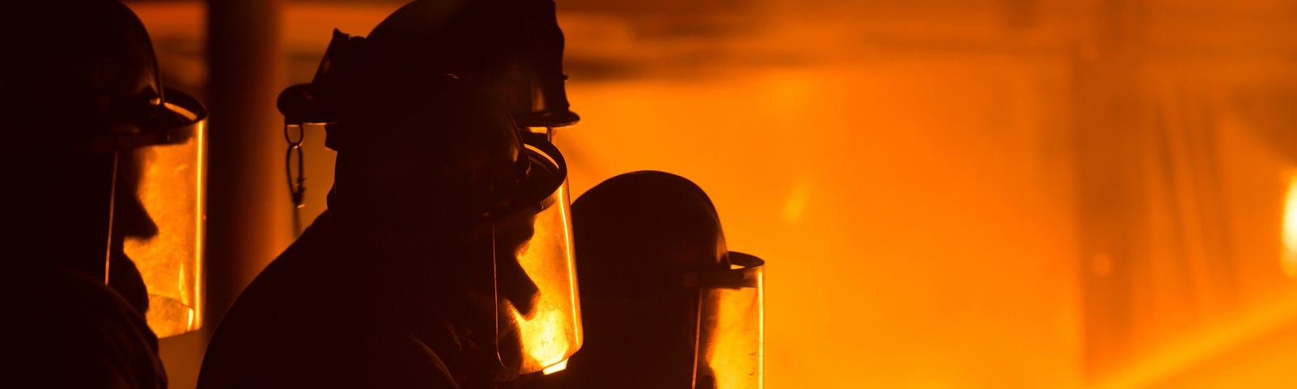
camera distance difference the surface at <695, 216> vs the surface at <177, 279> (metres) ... 0.34
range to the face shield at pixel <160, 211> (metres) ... 1.29
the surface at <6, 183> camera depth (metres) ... 1.12
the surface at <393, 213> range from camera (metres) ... 1.26
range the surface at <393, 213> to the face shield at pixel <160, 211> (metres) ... 0.23
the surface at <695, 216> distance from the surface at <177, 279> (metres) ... 0.62
